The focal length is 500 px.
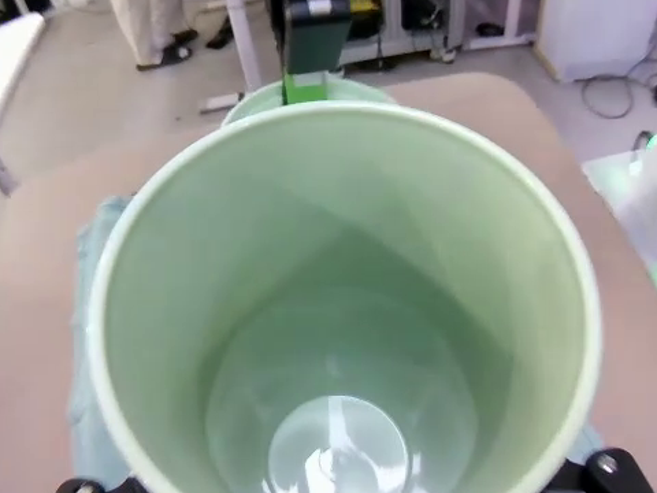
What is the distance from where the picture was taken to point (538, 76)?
6.411 ft

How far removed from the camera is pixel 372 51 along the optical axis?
1961 mm

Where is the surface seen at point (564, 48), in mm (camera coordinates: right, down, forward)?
(983, -807, 1779)

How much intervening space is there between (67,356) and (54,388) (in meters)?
0.030

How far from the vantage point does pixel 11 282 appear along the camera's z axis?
0.412 metres

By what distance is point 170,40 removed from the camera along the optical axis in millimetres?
2154

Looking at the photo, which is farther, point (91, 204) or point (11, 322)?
point (91, 204)

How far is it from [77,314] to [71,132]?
1.915m

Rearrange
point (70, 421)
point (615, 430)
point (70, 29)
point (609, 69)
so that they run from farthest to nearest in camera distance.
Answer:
point (70, 29) > point (609, 69) > point (70, 421) > point (615, 430)

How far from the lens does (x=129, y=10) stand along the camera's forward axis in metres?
1.908

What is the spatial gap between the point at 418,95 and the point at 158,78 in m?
1.926

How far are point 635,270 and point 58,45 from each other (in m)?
3.101

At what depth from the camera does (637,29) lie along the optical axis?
168.6cm

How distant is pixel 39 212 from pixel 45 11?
3.337 metres

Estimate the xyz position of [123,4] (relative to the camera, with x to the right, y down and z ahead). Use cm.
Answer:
(-90.6, -106.7, 188.8)

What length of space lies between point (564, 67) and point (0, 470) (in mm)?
2219

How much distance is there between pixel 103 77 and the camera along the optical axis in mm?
2187

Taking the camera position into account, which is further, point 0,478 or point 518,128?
point 518,128

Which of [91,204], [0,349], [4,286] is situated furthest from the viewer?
[91,204]

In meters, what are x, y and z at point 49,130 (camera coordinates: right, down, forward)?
(-1.280, -0.523, 1.989)

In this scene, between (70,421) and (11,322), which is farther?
(11,322)

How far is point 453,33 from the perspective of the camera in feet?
6.274

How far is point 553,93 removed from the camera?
1881 millimetres
